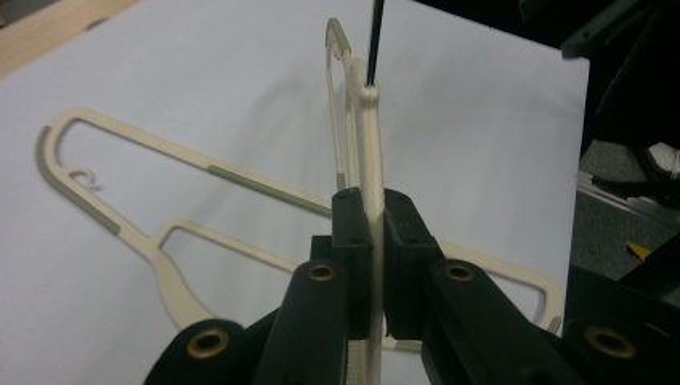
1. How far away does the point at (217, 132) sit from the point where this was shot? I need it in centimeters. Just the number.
30.3
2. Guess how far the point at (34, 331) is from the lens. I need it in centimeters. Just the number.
20.4
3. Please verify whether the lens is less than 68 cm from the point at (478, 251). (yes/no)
yes
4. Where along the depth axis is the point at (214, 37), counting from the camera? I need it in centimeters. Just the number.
37.3
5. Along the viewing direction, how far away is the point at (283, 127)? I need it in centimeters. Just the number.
31.6
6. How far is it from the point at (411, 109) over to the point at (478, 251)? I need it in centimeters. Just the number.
15.6
